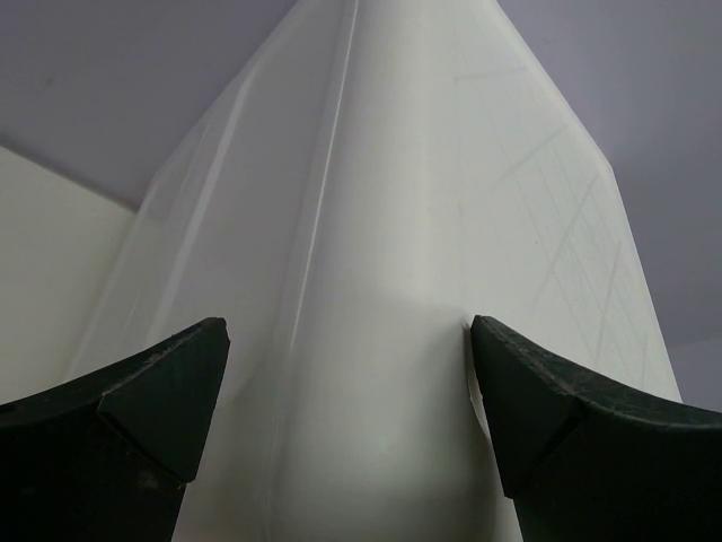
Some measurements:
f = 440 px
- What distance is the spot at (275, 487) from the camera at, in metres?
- 0.108 metres
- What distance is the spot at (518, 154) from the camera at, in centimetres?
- 24.9 centimetres
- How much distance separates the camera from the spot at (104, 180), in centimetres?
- 53.6 centimetres
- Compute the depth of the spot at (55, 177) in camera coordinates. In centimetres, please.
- 51.6 centimetres
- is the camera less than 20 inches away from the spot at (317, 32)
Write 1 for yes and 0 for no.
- 1
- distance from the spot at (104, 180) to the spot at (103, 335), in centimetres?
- 27.6 centimetres
